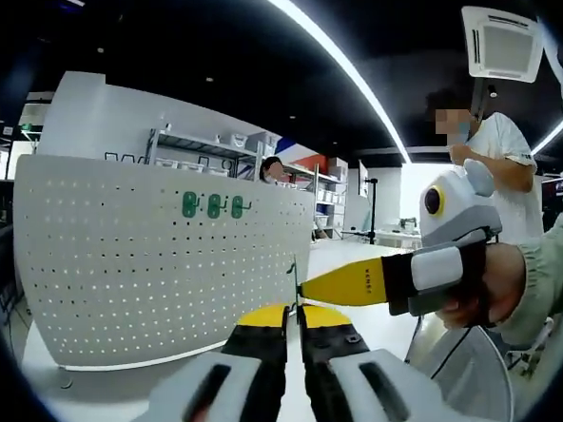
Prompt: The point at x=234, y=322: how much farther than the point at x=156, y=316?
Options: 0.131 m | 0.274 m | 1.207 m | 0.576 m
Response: 0.131 m

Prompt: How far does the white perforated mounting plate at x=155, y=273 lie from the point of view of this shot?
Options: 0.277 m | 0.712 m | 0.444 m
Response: 0.277 m

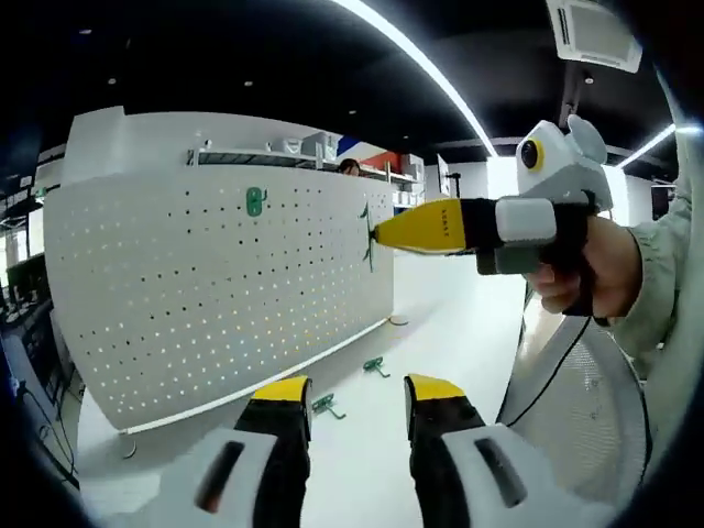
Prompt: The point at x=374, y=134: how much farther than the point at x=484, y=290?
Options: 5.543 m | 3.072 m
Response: 3.072 m

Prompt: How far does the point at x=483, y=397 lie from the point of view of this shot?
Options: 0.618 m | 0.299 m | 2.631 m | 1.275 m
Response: 0.299 m

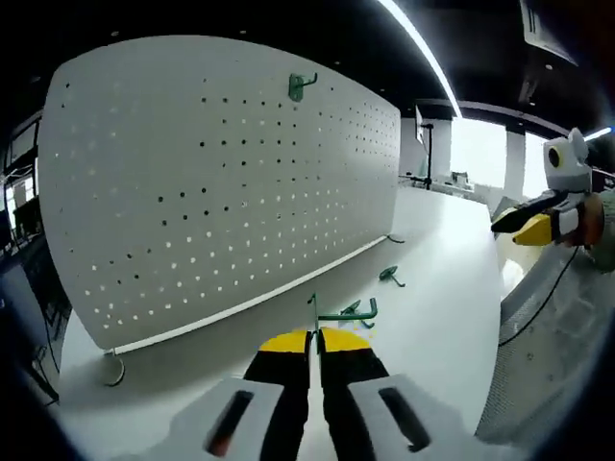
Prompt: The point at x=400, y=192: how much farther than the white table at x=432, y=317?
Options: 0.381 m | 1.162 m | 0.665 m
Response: 1.162 m

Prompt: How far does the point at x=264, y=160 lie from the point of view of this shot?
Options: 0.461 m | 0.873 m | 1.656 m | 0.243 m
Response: 0.243 m

